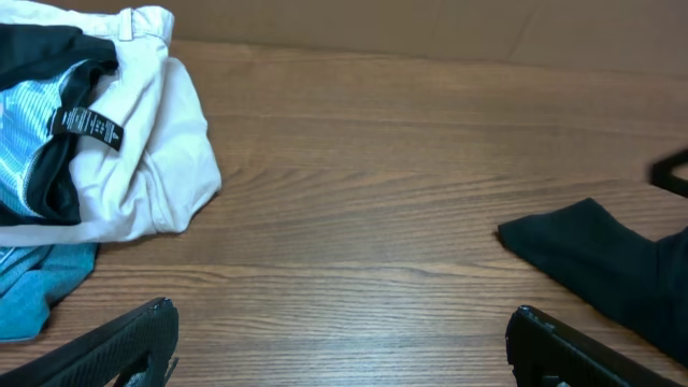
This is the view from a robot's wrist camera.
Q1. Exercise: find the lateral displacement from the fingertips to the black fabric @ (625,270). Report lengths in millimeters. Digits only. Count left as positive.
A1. -309

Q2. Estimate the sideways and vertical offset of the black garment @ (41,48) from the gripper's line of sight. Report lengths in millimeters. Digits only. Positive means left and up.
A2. (268, 53)

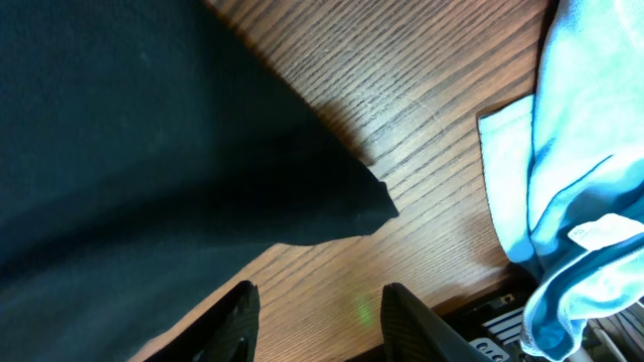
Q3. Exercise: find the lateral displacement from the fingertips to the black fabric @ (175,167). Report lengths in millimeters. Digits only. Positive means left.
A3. 63

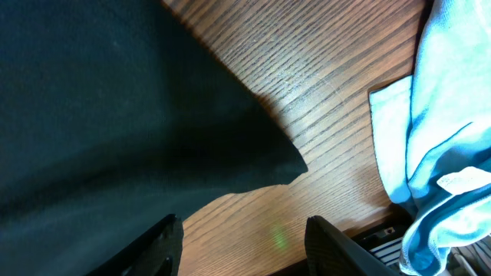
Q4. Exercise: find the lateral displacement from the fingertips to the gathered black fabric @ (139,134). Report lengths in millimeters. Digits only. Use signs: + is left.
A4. 64

